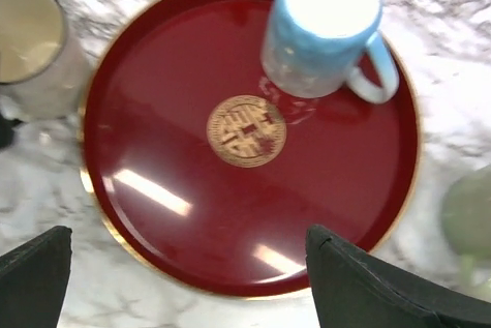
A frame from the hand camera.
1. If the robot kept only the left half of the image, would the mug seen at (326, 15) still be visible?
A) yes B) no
B)
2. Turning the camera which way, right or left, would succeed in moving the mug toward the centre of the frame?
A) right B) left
A)
